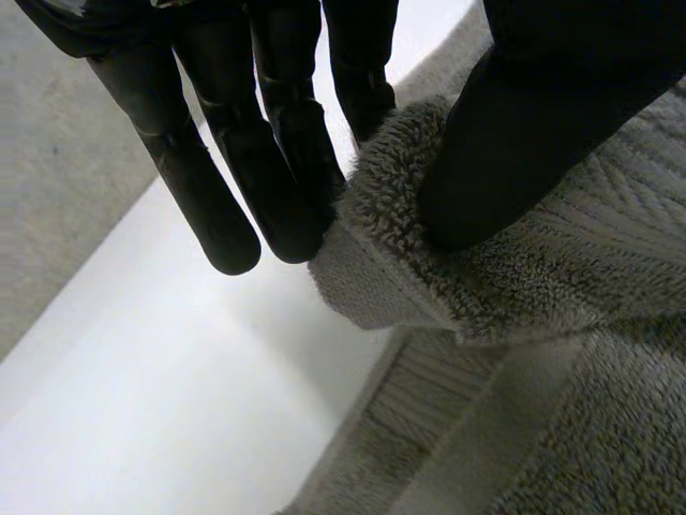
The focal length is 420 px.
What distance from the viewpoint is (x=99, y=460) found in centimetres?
24.8

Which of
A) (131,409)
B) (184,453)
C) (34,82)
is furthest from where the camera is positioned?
(34,82)

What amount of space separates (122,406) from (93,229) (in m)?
0.325

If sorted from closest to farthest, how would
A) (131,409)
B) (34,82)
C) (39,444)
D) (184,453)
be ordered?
1. (184,453)
2. (131,409)
3. (39,444)
4. (34,82)

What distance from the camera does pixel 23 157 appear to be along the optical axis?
456mm

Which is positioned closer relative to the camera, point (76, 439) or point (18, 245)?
point (76, 439)

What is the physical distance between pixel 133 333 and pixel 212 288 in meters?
0.085

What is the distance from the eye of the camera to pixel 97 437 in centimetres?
26.4

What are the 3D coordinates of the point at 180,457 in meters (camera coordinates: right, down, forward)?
(-0.082, 0.099, 0.210)

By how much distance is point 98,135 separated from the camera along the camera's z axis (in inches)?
19.47

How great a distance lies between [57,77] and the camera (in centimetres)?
45.9

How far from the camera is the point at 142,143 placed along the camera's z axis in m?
0.526

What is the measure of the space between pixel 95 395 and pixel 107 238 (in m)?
0.276

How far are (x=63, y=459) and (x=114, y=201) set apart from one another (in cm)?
33.8

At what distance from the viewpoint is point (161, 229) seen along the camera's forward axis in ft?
1.355

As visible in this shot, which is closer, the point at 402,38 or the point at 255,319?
the point at 255,319

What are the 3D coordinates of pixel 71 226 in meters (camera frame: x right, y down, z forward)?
(-0.326, -0.041, 0.498)

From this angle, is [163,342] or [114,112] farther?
[114,112]

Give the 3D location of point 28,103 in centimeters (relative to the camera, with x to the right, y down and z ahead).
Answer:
(-33.9, -17.0, 44.8)

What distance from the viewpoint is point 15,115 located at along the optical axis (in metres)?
0.444

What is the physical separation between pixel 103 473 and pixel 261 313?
0.422 ft

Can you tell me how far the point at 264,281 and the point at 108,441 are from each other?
0.136 meters

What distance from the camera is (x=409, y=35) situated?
0.329 meters
